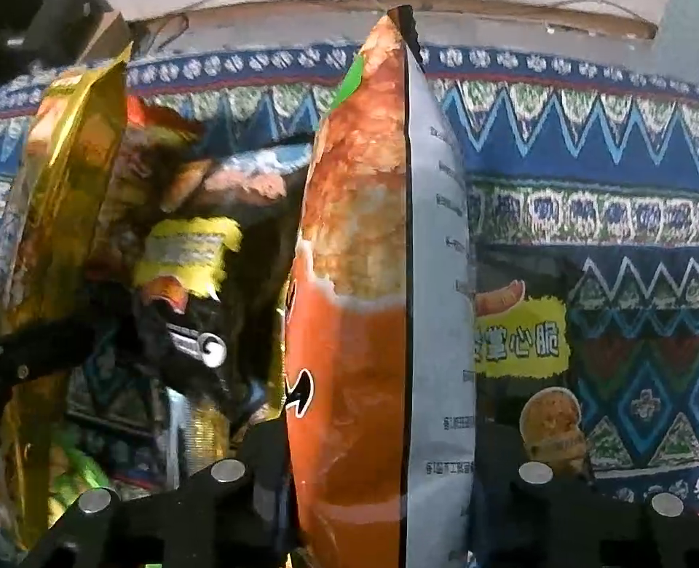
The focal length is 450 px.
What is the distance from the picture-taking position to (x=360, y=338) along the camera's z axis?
0.08 m

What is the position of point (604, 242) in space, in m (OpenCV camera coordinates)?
(0.115, -0.019, 0.180)

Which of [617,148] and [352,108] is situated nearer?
[352,108]

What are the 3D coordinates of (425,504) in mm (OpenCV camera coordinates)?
(13, 39, 72)

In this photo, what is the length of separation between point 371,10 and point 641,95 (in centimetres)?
71.4

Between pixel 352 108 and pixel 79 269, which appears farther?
pixel 79 269

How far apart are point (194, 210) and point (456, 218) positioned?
4.52 inches

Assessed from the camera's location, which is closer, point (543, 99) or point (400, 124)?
point (400, 124)

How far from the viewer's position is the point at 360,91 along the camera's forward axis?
3.47 inches

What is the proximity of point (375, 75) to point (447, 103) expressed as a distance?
12.4 cm

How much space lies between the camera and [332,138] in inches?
3.46

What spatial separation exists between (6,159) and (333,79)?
9.44 inches

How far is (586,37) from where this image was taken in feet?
2.15

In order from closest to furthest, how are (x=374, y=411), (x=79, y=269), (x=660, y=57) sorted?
(x=374, y=411)
(x=79, y=269)
(x=660, y=57)

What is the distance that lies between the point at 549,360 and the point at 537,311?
0.061ft

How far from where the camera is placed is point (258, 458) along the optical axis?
86mm

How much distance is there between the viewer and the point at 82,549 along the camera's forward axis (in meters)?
0.06

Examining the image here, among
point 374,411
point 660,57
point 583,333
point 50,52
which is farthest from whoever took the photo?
point 50,52

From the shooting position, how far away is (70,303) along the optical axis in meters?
0.15

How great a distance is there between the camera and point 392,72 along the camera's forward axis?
3.42 inches

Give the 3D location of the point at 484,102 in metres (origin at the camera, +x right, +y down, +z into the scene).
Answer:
(0.063, -0.086, 0.194)

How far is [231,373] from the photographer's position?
0.13 m
